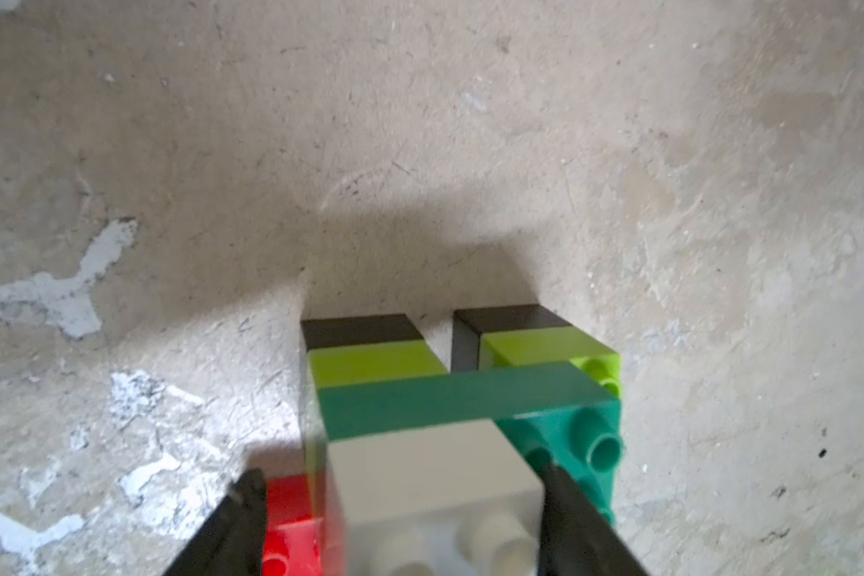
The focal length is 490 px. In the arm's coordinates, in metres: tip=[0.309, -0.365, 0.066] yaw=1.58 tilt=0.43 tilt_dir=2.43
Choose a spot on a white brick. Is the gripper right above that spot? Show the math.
White brick: pixel (432, 495)
Going straight down, the gripper lands at: (407, 497)
Offset right in the picture ≈ -0.002 m
Offset up in the picture ≈ 0.014 m
Picture right, in the arm's axes = (cos(yaw), sin(yaw)) = (cos(1.58), sin(1.58)) = (-0.009, 1.000)
Picture up, in the arm's axes = (-sin(yaw), cos(yaw)) = (-1.000, -0.009)
Move = offset right · picture right + offset up · picture up = -0.002 · (-0.009, 1.000) + 0.014 · (-1.000, -0.009) = (-0.014, -0.002) m
New position = tip + move = (0.309, -0.365) + (-0.014, -0.002) = (0.295, -0.367) m
Length of the move = √((-0.014)² + (-0.002)²) = 0.014 m
Lined up (within 0.02 m)? 0.014 < 0.02, so yes
